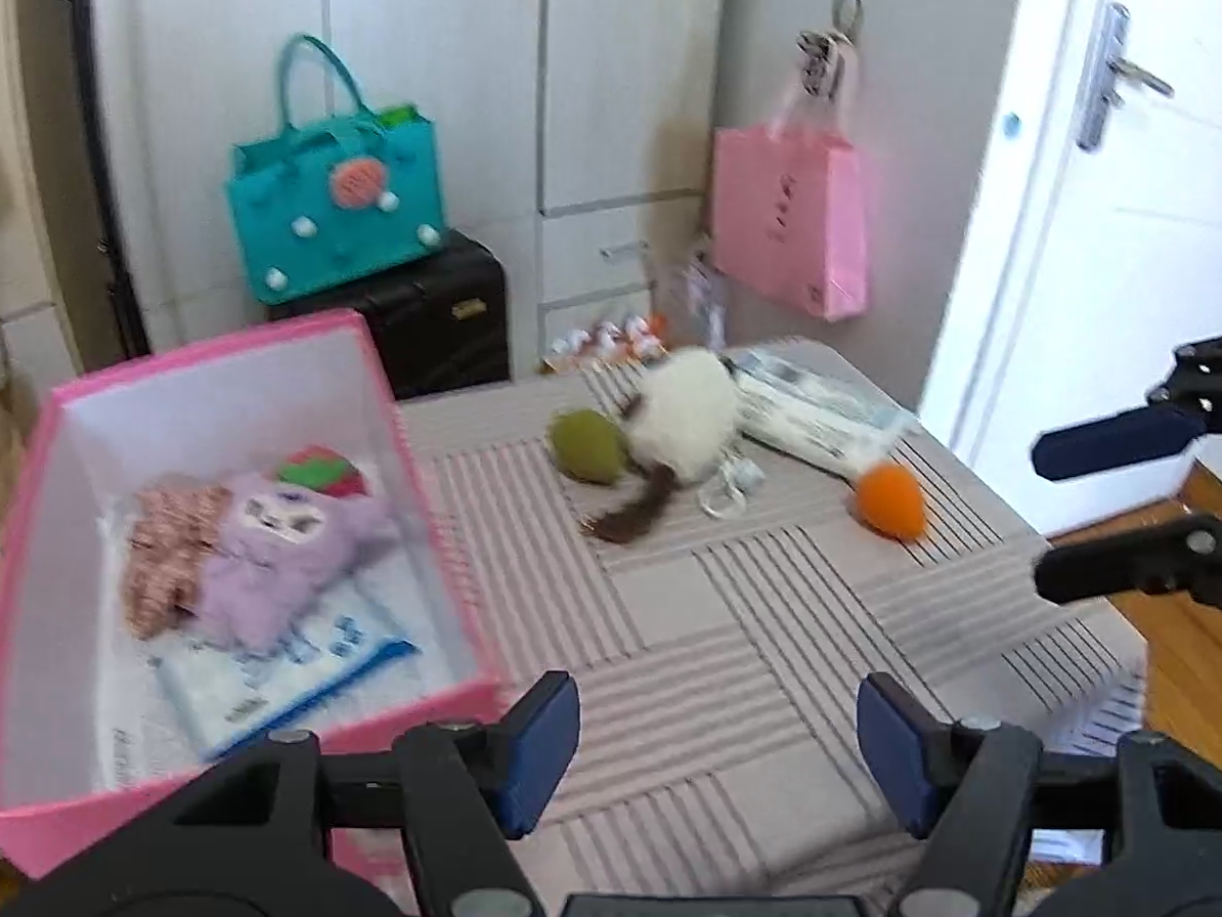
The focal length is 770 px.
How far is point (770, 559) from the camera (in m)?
0.448
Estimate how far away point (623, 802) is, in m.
0.318
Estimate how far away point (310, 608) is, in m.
0.353
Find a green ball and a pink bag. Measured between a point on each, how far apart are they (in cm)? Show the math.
Green ball: pixel (590, 445), depth ≈ 46.9 cm
Pink bag: pixel (789, 218), depth ≈ 111.0 cm
Offset across the image ≈ 45.0 cm
Depth offset = 111.0 − 46.9 = 64.1 cm
Distance = √(offset across the image² + depth offset²) = √(45.0² + 64.1²) = 78.3 cm
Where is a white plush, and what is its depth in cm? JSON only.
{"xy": [687, 423], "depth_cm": 46.3}
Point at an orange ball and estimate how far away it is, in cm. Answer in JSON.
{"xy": [891, 501], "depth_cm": 46.2}
